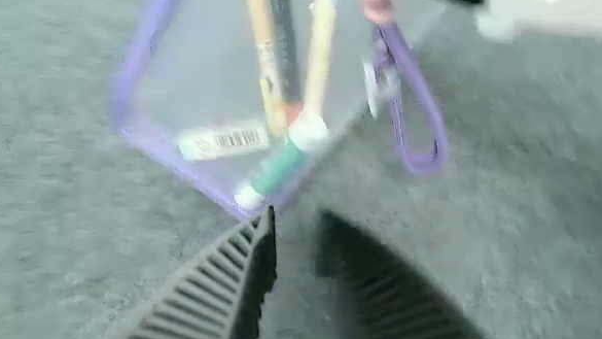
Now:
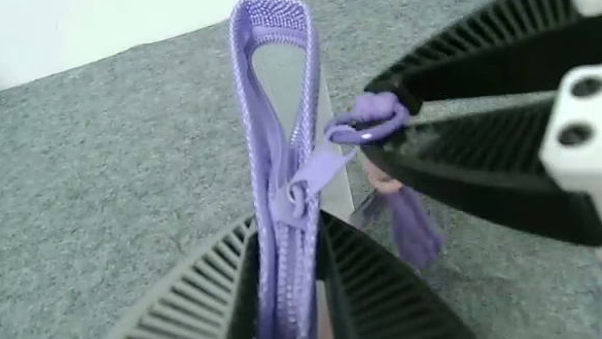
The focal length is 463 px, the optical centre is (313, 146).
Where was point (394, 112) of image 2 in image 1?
moved
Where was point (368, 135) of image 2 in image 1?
moved
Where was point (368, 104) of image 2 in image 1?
moved
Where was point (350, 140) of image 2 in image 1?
moved
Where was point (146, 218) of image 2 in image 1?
[37, 137]
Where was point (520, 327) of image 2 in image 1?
hidden
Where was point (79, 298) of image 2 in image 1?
out of view
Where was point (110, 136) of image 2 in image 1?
[5, 34]
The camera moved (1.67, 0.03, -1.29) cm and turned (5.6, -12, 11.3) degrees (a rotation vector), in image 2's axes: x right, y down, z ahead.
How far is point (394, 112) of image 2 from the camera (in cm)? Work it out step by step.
Match in image 1: it moved, so can't triangulate
Depth ≈ 14.3 cm
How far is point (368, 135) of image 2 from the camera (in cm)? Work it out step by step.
Match in image 1: it moved, so can't triangulate
Depth ≈ 13.9 cm
